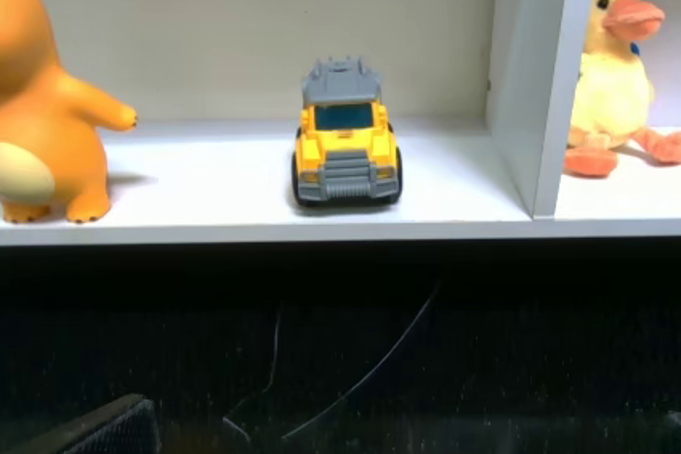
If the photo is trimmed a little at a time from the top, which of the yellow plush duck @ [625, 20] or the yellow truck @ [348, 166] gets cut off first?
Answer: the yellow plush duck
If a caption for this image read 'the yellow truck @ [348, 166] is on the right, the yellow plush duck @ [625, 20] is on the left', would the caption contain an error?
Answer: yes
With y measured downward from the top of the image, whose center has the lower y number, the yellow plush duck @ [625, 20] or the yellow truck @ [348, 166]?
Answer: the yellow plush duck
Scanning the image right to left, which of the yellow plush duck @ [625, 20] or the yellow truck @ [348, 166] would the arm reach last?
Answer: the yellow truck
